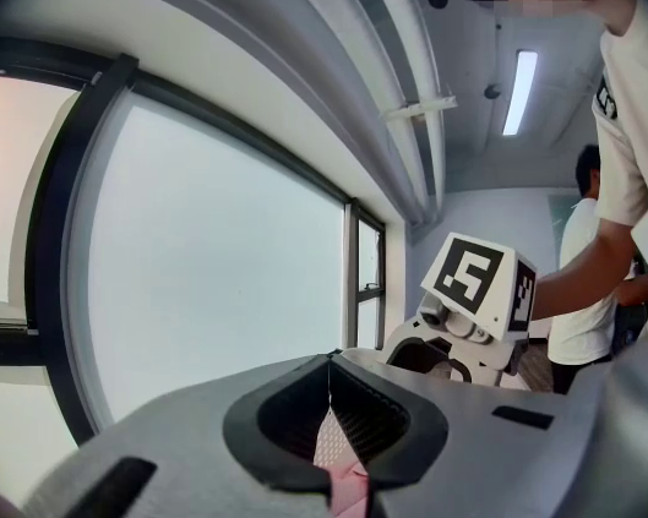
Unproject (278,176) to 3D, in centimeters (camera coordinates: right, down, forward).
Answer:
(-25.2, -45.7, 97.0)

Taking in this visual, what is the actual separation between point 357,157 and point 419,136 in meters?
2.387

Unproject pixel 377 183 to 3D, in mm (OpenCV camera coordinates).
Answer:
(408, -583, 1326)

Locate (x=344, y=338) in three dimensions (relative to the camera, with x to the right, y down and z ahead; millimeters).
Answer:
(175, 674, 1476)

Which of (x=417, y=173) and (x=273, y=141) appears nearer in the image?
(x=273, y=141)

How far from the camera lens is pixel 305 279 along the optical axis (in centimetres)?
113.4

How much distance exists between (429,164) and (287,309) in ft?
11.644

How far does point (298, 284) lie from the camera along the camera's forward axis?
1.079m

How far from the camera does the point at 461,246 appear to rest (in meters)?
0.139

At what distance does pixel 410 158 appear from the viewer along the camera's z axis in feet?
4.008

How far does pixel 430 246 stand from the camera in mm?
2862

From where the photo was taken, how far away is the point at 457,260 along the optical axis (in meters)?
0.140

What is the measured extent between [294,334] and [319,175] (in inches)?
39.79

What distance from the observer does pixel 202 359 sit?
1.929 feet

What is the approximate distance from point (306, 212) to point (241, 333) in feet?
2.621

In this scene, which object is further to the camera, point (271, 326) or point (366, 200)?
point (366, 200)

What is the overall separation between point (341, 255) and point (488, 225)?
2.645 metres

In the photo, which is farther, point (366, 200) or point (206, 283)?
point (366, 200)

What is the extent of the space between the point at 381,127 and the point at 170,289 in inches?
54.86

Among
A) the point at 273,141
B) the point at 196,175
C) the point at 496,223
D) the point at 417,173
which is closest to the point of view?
the point at 196,175

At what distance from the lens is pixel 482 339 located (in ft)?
0.377

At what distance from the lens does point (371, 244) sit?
2.066 metres

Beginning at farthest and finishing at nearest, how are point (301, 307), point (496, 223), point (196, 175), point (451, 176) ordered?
point (451, 176) > point (496, 223) > point (301, 307) > point (196, 175)
